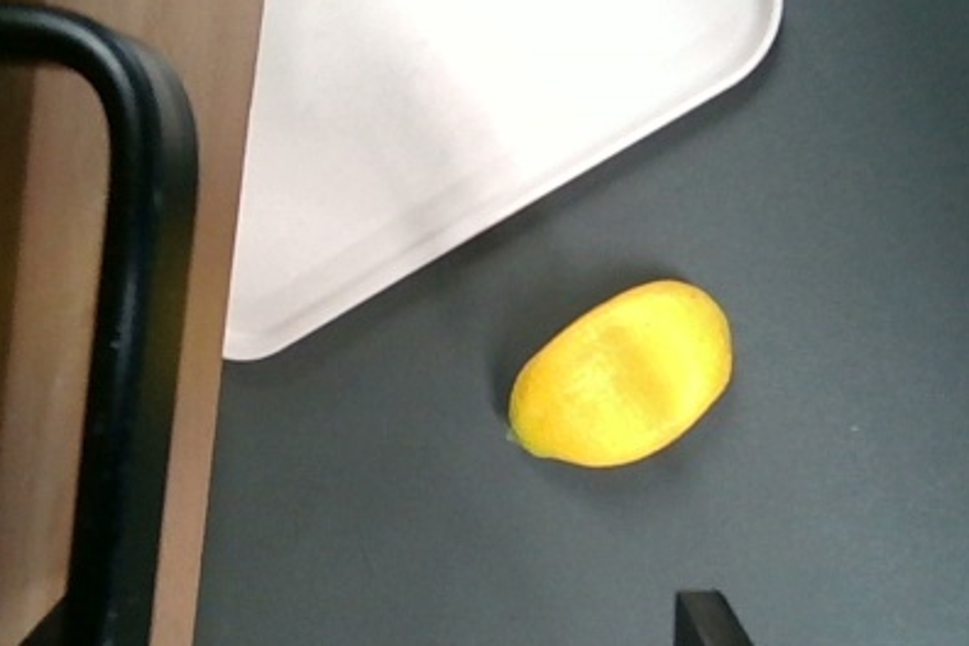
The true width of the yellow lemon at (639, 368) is 5 cm.
